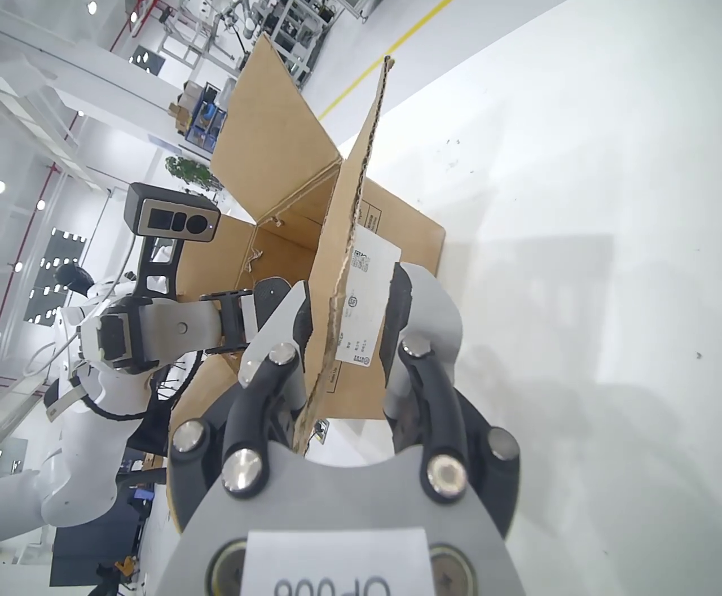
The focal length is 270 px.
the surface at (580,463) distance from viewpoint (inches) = 6.8
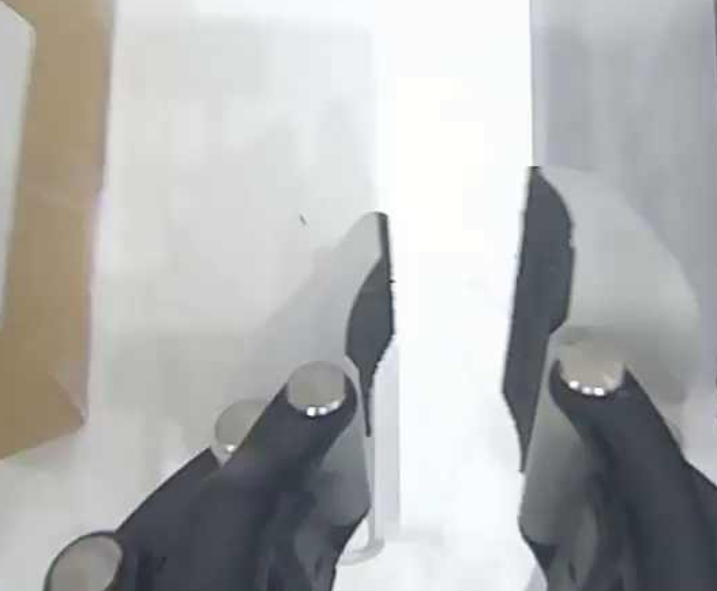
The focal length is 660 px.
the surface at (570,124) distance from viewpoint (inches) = 35.6
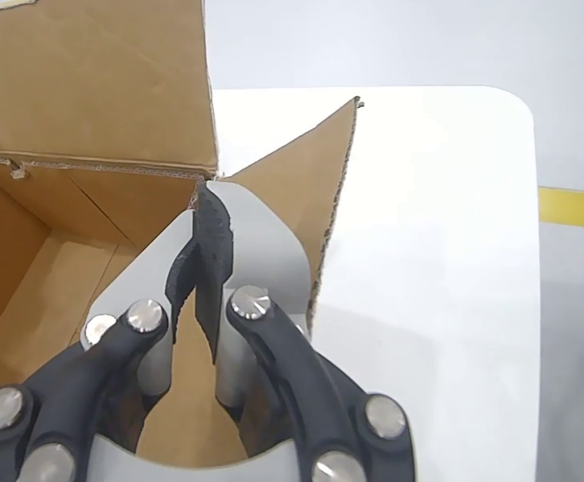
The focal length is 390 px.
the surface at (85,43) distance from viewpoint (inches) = 8.8
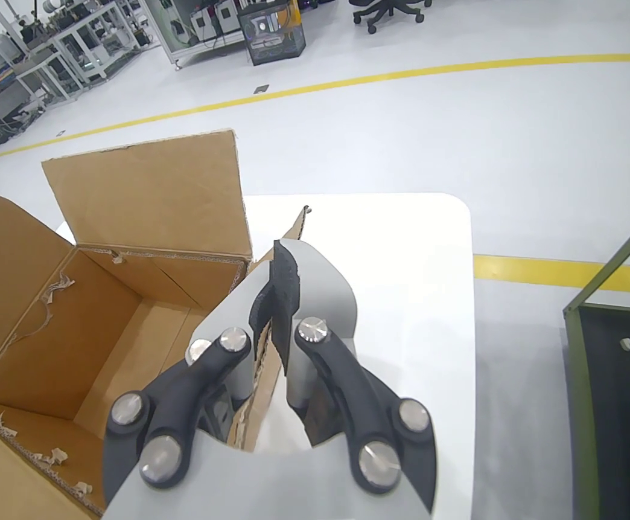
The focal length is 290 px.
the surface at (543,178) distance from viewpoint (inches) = 48.7
